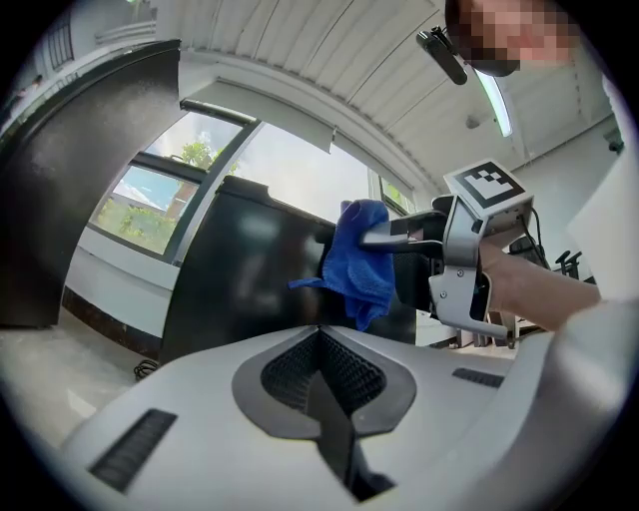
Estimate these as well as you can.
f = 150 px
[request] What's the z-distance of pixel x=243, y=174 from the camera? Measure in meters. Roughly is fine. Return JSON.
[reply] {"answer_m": 1.06}
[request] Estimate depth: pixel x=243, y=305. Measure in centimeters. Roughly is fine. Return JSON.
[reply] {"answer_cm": 14}
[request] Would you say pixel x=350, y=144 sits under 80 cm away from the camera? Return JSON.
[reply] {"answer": false}
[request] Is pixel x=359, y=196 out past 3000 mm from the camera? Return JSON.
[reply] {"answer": false}
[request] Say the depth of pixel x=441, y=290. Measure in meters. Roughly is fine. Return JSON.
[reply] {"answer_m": 0.10}
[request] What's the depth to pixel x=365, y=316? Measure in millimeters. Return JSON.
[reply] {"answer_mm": 159}
